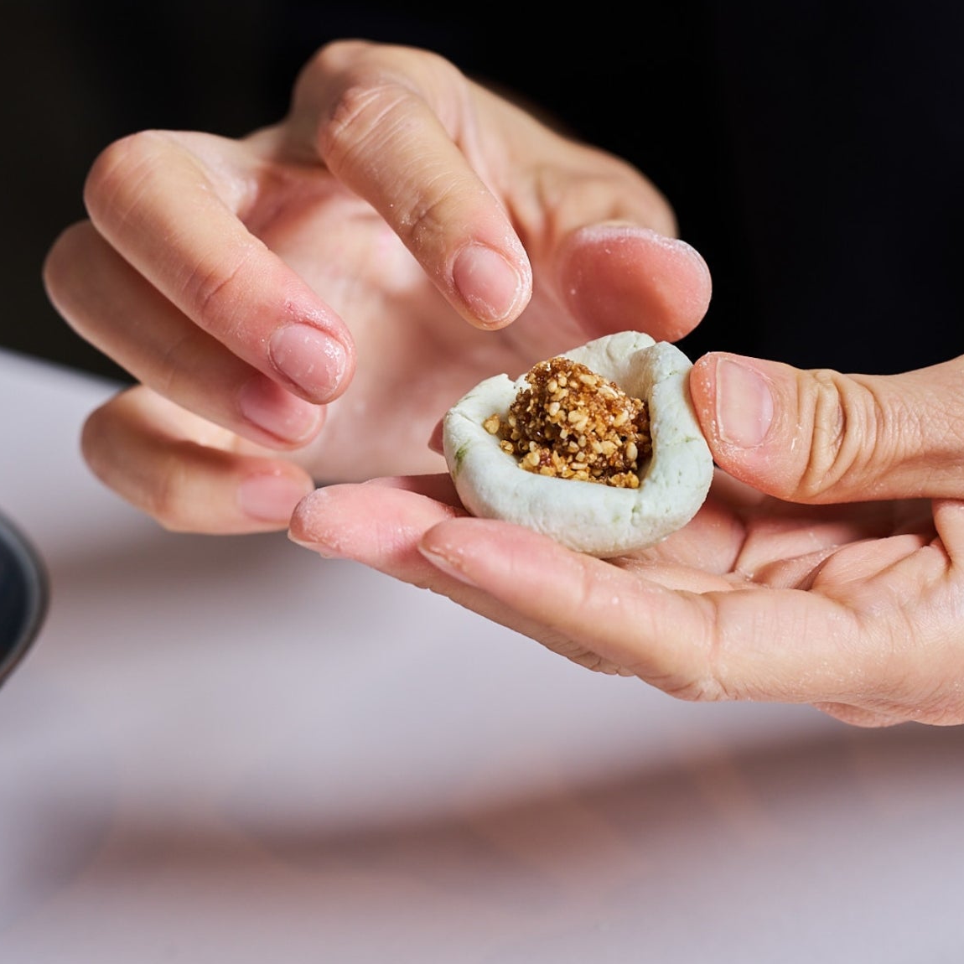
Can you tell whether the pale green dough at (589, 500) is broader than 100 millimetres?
no

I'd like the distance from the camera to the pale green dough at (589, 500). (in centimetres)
about 29.6 centimetres

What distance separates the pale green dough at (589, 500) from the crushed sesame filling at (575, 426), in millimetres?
about 16 millimetres

